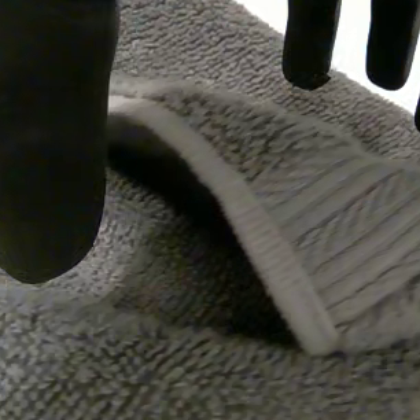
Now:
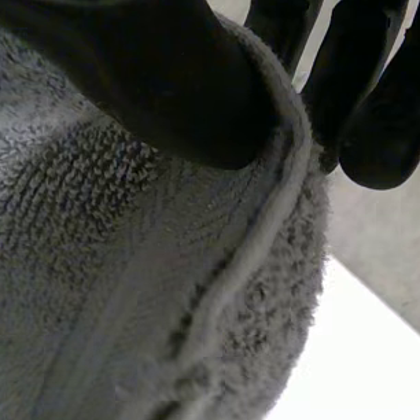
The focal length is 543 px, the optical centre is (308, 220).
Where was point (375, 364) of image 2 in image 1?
out of view
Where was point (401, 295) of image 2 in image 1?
out of view
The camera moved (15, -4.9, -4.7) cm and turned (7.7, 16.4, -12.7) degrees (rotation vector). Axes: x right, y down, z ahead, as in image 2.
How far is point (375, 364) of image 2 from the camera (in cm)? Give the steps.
In image 1: out of view, so can't triangulate
Estimated depth ≈ 58.4 cm
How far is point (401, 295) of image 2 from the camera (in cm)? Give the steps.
In image 1: out of view, so can't triangulate
Estimated depth ≈ 71.8 cm
